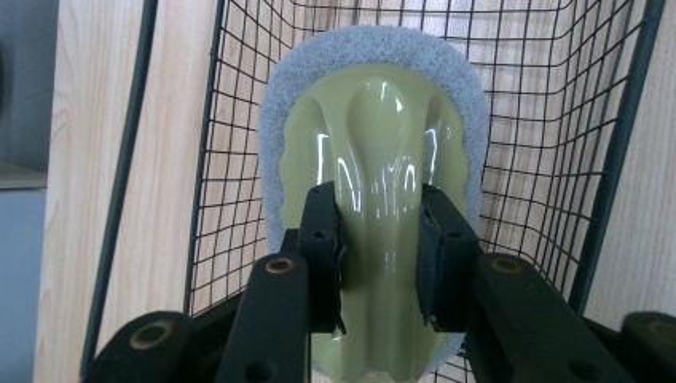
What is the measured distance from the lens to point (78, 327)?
309mm

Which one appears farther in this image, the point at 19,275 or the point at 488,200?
the point at 19,275

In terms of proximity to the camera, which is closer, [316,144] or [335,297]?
[335,297]

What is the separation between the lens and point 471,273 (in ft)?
0.250

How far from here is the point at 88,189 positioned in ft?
0.961

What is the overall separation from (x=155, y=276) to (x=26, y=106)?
1.436 m

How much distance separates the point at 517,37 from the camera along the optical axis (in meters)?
0.177

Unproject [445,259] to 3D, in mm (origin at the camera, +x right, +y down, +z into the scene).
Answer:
(23, 15, 76)

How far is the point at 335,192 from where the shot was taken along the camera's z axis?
0.290 ft

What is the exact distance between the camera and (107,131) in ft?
0.921

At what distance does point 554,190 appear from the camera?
0.565 ft

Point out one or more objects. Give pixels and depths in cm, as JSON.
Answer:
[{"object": "pale green scrubber", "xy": [375, 104], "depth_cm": 8.8}]

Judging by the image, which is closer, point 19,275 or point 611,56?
point 611,56

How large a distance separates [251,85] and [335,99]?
0.161 meters

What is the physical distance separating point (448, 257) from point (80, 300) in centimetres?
35.2

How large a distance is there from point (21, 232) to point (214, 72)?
51.55 inches

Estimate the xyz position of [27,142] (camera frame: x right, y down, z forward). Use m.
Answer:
(-1.134, -0.179, 1.254)

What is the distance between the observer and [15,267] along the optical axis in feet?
3.453
